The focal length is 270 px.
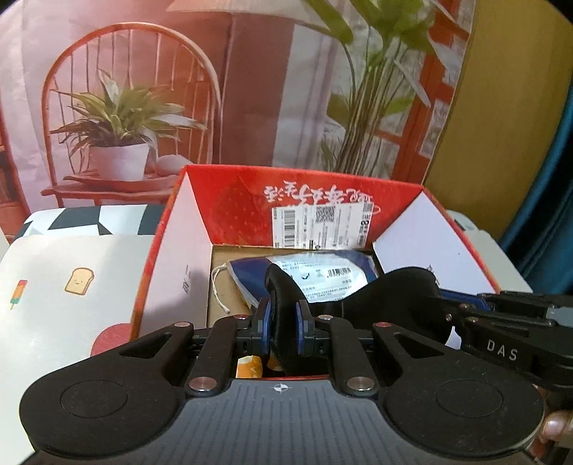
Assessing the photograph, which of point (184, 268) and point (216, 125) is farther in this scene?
point (216, 125)

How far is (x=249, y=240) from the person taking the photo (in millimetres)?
332

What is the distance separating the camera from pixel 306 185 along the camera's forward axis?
292mm

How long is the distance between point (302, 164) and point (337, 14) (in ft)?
1.041

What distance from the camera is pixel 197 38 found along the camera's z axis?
33.5 cm

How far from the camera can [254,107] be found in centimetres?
44.4

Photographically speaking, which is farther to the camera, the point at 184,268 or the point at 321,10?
the point at 321,10

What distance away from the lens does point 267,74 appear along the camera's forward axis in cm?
40.4

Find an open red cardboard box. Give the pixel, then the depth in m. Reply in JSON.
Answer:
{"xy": [322, 200], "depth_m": 0.306}

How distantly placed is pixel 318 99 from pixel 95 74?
42.6cm

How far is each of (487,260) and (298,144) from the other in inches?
17.85

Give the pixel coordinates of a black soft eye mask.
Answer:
(390, 297)

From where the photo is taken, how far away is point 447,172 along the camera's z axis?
554 mm

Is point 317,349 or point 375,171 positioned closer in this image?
point 317,349

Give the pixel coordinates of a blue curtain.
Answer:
[552,179]

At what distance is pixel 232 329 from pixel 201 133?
1.501ft

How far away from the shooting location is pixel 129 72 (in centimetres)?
34.6

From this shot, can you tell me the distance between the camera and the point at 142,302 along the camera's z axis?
0.141 meters

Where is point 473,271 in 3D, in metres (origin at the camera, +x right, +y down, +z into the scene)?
(0.192, 0.033, 0.216)

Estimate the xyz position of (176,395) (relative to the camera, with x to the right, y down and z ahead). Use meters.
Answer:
(-0.025, 0.038, 0.052)
